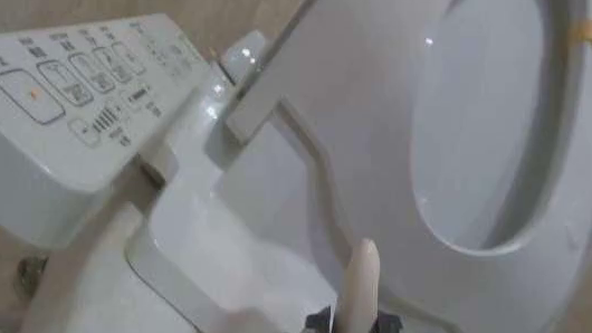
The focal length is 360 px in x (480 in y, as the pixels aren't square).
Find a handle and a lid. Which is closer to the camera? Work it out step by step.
Handle: pixel (361, 292), depth: about 17.6 cm
Lid: pixel (485, 107), depth: about 40.6 cm
Depths: 17.6 < 40.6
Closer: handle
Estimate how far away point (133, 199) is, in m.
0.301
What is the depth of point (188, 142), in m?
0.311
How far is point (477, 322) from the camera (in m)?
0.402
